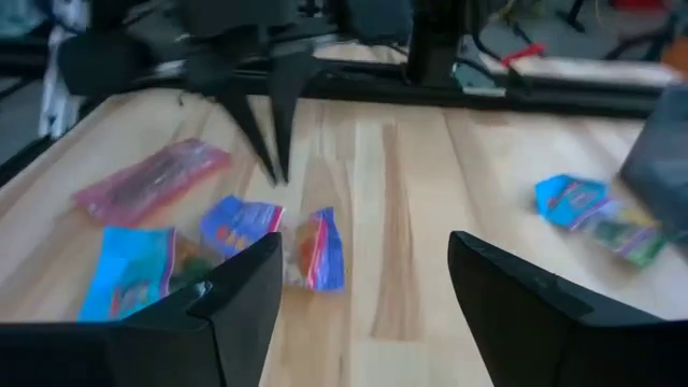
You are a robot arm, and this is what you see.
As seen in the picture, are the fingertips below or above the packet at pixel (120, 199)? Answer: below
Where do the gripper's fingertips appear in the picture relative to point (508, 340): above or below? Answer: above
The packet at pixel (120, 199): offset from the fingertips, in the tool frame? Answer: 17.6 cm to the left, 4.2 cm down, 14.4 cm forward
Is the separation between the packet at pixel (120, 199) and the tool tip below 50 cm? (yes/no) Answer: yes
